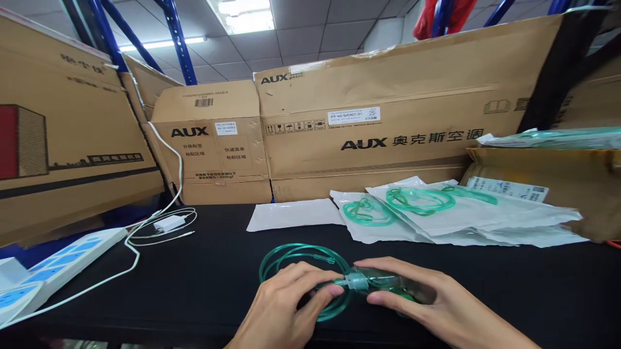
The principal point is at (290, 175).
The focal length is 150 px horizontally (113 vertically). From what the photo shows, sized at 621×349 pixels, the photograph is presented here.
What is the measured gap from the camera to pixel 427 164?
0.479 m

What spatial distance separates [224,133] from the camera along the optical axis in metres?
0.479

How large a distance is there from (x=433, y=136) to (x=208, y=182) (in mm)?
730

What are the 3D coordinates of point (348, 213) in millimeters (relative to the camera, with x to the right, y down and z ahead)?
(157, 138, 414)

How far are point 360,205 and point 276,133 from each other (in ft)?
1.270

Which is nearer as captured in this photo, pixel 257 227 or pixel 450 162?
pixel 257 227

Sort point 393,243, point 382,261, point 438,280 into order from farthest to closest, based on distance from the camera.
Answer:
point 393,243 → point 382,261 → point 438,280

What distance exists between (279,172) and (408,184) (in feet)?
1.332

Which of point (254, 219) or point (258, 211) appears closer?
point (254, 219)

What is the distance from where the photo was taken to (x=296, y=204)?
0.492m

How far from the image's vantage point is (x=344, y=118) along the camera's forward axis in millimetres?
439

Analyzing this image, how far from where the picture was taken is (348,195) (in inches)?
20.02

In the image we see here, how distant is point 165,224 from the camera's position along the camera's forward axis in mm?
408

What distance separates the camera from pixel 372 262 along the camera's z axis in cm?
19.9

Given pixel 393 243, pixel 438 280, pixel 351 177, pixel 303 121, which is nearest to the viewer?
pixel 438 280

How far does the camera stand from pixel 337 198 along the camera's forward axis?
18.93 inches

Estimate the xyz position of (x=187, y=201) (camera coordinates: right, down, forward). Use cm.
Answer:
(-38.7, 13.0, 57.4)

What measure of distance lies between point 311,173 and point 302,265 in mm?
327

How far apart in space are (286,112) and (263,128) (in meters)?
0.090

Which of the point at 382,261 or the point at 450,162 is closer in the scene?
the point at 382,261

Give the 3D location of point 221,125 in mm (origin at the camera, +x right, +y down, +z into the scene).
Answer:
(-213, -203, 472)

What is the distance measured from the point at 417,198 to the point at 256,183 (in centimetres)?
47.5

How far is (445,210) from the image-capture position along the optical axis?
0.336 meters
